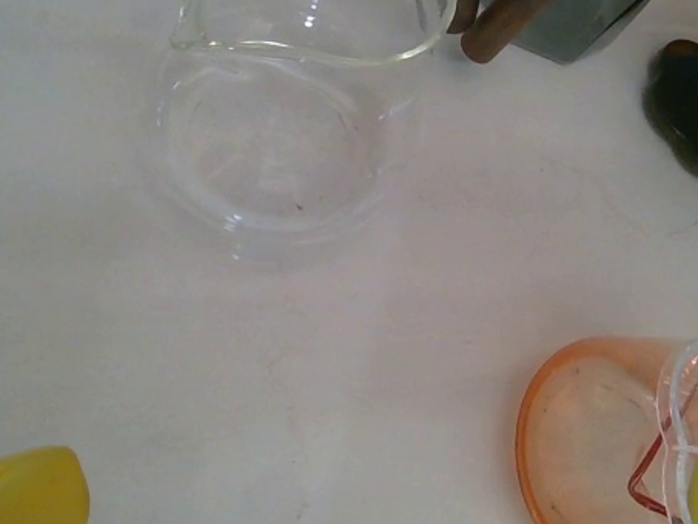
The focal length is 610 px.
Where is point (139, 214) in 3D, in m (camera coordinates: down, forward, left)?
(-0.019, 0.242, 0.082)

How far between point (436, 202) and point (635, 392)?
13.0cm

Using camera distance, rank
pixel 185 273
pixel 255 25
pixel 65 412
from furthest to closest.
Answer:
1. pixel 255 25
2. pixel 185 273
3. pixel 65 412

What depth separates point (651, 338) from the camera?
293 mm

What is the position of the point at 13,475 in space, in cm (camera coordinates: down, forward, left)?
(2.9, 8.3, 4.5)

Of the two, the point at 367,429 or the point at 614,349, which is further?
the point at 614,349

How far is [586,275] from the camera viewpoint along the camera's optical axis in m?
0.294

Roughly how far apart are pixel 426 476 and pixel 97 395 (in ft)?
0.419

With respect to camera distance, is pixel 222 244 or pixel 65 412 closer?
pixel 65 412

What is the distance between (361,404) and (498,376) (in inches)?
2.54

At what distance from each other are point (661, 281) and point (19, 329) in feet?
0.961

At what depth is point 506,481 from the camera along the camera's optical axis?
25.0 cm

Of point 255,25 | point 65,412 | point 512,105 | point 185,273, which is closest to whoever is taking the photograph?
point 65,412

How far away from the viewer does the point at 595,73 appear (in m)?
0.340

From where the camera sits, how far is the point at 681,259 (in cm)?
31.5

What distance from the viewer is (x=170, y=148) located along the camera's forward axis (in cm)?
25.3

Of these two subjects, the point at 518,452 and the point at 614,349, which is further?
the point at 614,349

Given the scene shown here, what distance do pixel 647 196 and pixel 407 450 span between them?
195 mm

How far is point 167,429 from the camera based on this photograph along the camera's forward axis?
0.221 meters

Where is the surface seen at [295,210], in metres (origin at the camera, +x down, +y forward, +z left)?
(-0.022, 0.261, 0.023)

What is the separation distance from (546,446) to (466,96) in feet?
0.569

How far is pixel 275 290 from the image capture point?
24.8 cm

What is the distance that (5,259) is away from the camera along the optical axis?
0.223 metres
